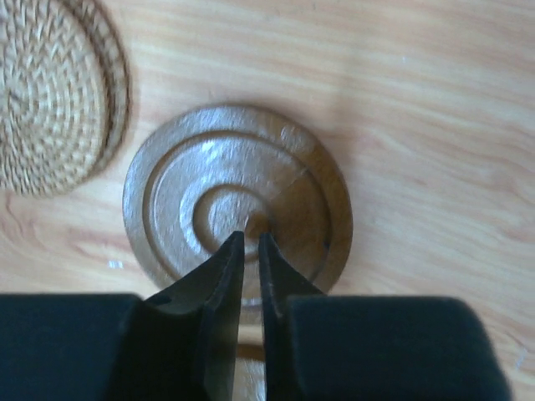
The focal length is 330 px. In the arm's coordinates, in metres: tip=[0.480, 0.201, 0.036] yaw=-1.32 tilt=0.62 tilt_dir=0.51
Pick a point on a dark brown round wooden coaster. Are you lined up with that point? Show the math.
Dark brown round wooden coaster: at (226, 169)
Going straight down, the gripper lands at: (252, 239)
Gap right in the picture ~ -0.011 m
Gap up in the picture ~ 0.033 m
Picture right, in the arm's axes = (cos(yaw), sin(yaw)) = (cos(-1.32), sin(-1.32)) = (0.248, -0.969)
Picture up, in the arm's axes = (-sin(yaw), cos(yaw)) = (0.969, 0.248)
Move = gap right * picture right + gap up * picture up = -0.011 * (0.248, -0.969) + 0.033 * (0.969, 0.248) = (0.029, 0.019) m
New position = tip + move = (0.480, 0.201) + (0.029, 0.019) = (0.509, 0.220) m
Length of the move = sqrt(0.029**2 + 0.019**2) = 0.035 m
Lined up (within 0.02 m)? 0.035 >= 0.02, so no
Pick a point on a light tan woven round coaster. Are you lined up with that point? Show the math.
Light tan woven round coaster: at (53, 88)
Going straight down, the gripper lands at: (252, 239)
Gap right in the picture ~ -0.088 m
Gap up in the picture ~ 0.068 m
Picture right, in the arm's axes = (cos(yaw), sin(yaw)) = (cos(-1.32), sin(-1.32)) = (0.248, -0.969)
Picture up, in the arm's axes = (-sin(yaw), cos(yaw)) = (0.969, 0.248)
Move = gap right * picture right + gap up * picture up = -0.088 * (0.248, -0.969) + 0.068 * (0.969, 0.248) = (0.044, 0.102) m
New position = tip + move = (0.480, 0.201) + (0.044, 0.102) = (0.524, 0.303) m
Length of the move = sqrt(0.044**2 + 0.102**2) = 0.111 m
Lined up (within 0.02 m)? 0.111 >= 0.02, so no
